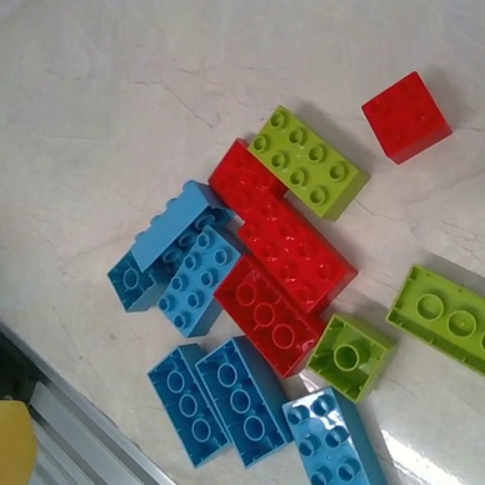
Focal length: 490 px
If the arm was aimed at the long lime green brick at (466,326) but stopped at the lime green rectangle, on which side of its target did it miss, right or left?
left
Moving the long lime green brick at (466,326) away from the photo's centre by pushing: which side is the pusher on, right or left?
left
